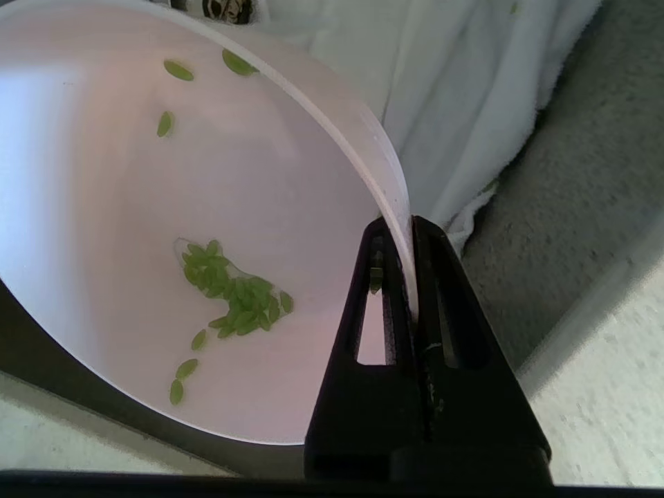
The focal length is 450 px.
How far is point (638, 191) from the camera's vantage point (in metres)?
0.175

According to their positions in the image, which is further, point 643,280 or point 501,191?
point 501,191

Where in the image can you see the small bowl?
[126,208]

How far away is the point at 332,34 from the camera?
1.089ft

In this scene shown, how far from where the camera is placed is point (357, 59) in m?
0.331

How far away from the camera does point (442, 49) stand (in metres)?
0.307

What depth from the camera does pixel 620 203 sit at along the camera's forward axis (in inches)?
7.26

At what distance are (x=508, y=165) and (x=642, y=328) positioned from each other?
0.665 ft

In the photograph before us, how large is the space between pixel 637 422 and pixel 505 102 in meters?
0.220

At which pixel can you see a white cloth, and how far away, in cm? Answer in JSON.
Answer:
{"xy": [457, 104], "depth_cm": 32.4}

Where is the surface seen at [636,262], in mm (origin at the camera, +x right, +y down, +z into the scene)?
(116, 5, 160)

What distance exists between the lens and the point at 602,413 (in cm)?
19.0

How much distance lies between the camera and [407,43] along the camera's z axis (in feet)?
1.026

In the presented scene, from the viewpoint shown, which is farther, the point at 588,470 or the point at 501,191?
the point at 501,191

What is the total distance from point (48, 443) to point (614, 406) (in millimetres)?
393

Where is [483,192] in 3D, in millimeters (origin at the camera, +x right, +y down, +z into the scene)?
(123, -46, 352)

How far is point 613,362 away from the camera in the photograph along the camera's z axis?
17.6cm

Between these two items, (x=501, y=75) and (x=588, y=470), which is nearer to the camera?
(x=588, y=470)

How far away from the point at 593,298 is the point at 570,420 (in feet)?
0.204
